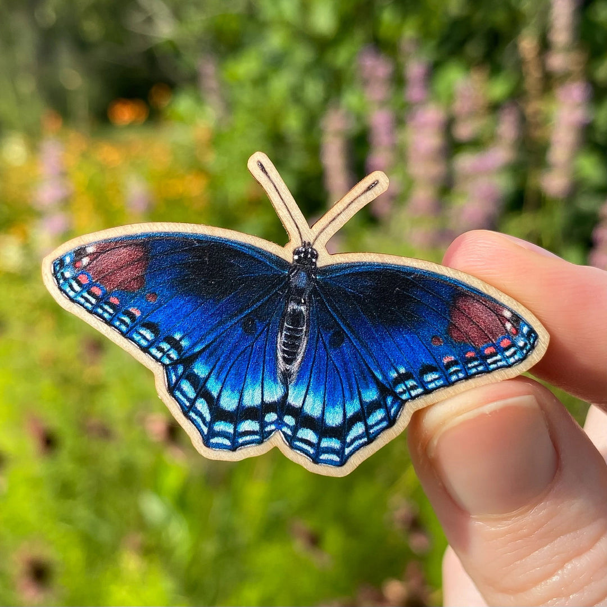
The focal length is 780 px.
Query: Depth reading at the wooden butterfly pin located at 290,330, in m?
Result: Estimated at 0.095 metres.
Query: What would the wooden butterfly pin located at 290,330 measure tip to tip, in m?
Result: 0.060 metres or so.
